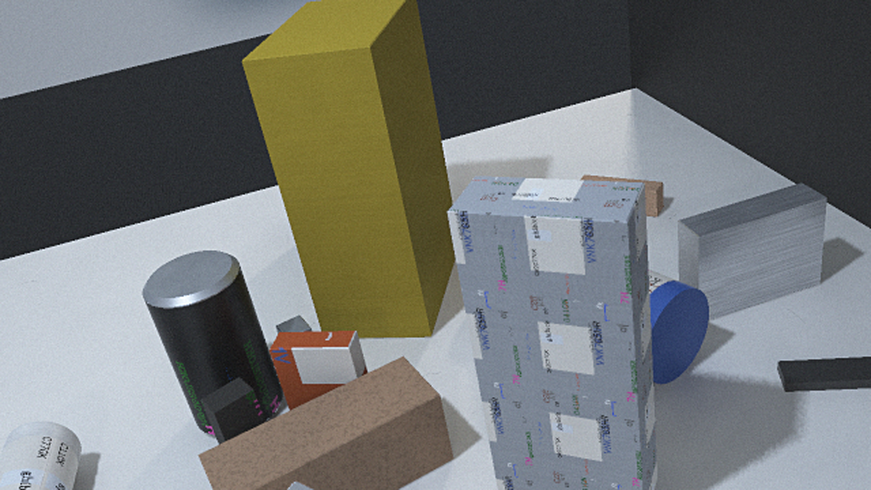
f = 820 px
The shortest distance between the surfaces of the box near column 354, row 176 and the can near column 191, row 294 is 5.9 cm.
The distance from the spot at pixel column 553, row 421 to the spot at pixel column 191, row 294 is 24.4 cm.
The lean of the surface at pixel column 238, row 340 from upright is 0 degrees.
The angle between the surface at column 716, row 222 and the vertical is 89 degrees.
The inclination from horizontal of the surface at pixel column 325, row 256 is 90 degrees.
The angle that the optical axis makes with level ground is 30 degrees.
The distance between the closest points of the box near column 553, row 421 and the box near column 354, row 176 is 14.7 cm.
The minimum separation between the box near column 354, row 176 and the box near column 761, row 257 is 19.0 cm.
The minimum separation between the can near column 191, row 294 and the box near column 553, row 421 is 18.4 cm.
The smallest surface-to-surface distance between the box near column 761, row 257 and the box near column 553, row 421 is 15.6 cm.
